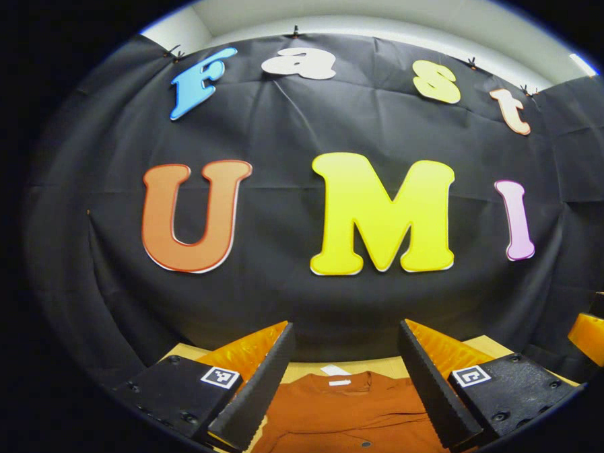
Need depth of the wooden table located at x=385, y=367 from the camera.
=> 48.5 centimeters
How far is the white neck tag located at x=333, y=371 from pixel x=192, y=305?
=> 46.2 centimeters
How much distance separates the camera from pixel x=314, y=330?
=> 50.7 centimeters
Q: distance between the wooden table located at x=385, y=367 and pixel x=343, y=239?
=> 47.7 centimeters
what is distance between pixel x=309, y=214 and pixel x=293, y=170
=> 12.8 centimeters
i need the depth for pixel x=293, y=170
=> 50.5 centimeters
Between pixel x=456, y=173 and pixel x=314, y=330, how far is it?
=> 63.4 centimeters
